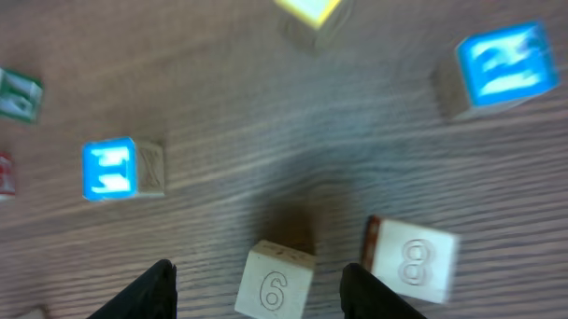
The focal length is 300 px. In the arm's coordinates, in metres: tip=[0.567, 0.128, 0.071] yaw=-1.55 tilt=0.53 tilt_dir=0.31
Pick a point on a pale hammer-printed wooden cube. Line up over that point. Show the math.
Pale hammer-printed wooden cube: at (280, 267)
Where the gripper would land: (286, 244)
Offset right in the picture ≈ -0.001 m
Offset up in the picture ≈ -0.008 m
Picture right, in the arm's axes = (cos(yaw), sin(yaw)) = (cos(-1.55), sin(-1.55)) = (0.021, -1.000)
Picture up, in the arm's axes = (-sin(yaw), cos(yaw)) = (1.000, 0.021)
Move = offset right * picture right + offset up * picture up = -0.001 * (0.021, -1.000) + (-0.008) * (1.000, 0.021) = (-0.008, 0.001) m
Target = tip + move = (0.567, 0.128) + (-0.008, 0.001) = (0.559, 0.129) m
Distance to move = sqrt((-0.008)^2 + 0.001^2) = 0.008 m
Already lined up (within 0.02 m)? 0.008 < 0.02, so yes
